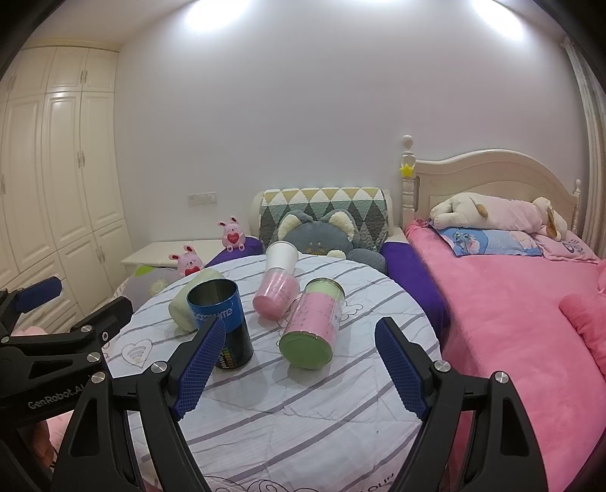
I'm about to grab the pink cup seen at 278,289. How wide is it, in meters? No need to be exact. 0.06
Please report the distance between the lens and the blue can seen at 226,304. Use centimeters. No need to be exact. 24
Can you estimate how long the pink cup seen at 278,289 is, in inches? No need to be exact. 3
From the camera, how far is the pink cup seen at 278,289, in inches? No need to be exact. 15
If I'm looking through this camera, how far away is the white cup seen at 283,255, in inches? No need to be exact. 19
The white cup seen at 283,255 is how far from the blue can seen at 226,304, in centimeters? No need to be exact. 25
